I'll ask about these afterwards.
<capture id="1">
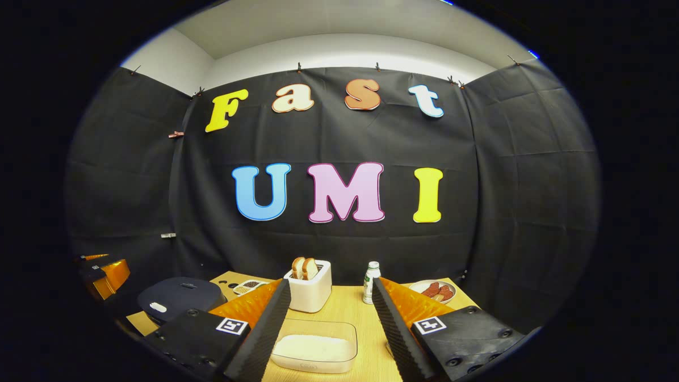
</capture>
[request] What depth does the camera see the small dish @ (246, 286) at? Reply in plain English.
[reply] The camera is 24 inches from the small dish @ (246, 286).
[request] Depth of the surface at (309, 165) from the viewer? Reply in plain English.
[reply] It's roughly 34 inches from the lens.
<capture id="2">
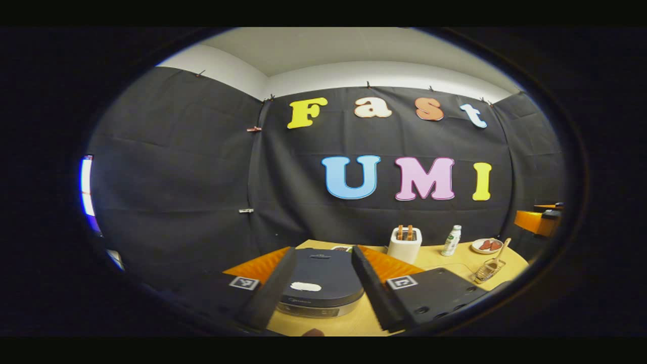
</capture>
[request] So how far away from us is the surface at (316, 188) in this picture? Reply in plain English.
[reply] 38 inches or so.
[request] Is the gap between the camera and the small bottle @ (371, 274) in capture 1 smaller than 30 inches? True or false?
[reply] true
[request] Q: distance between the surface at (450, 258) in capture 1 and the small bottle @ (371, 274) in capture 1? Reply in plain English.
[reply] Straight line: 23 inches.
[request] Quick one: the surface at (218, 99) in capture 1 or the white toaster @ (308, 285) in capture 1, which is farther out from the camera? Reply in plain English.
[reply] The surface at (218, 99) in capture 1.
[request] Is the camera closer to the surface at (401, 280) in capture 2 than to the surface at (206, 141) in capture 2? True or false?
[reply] true
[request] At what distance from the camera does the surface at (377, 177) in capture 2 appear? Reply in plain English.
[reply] Around 34 inches.
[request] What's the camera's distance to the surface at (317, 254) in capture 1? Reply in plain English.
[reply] 32 inches.
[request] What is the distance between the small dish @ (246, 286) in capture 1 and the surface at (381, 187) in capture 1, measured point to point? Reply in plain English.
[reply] Best guess: 32 inches.
